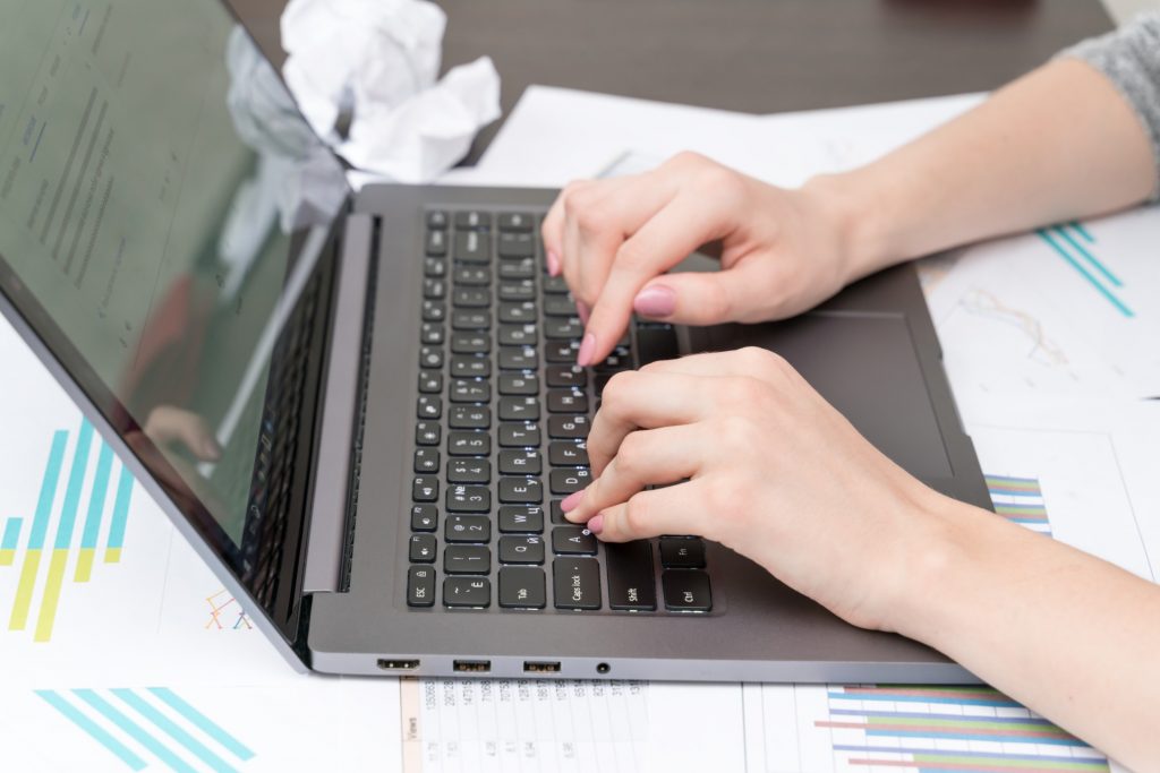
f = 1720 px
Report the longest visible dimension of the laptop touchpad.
Around 12.3 centimeters.

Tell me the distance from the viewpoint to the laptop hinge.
Around 68.1 centimeters.

